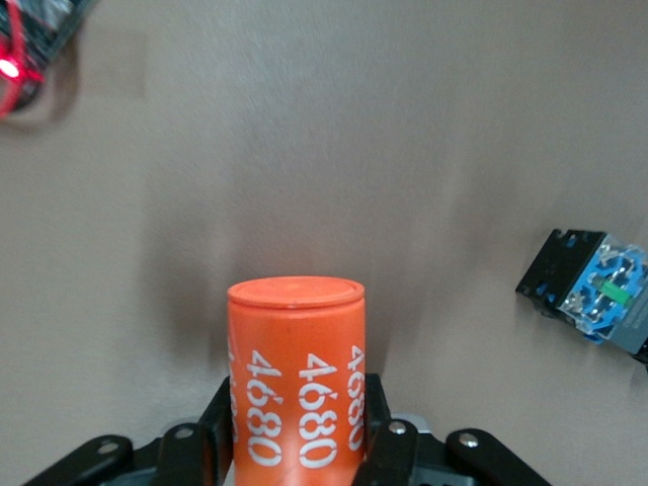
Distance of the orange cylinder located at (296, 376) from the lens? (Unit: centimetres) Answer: 11.7 cm or so.
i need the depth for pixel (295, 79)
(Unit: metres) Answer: Estimated at 0.149 m.
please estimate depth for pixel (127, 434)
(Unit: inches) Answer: It's about 6.1 in away.
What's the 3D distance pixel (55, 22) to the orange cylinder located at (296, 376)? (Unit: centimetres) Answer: 14.1 cm or so.
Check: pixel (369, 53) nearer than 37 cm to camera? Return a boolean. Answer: True
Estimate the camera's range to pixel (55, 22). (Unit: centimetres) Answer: Somewhere near 13.0 cm.
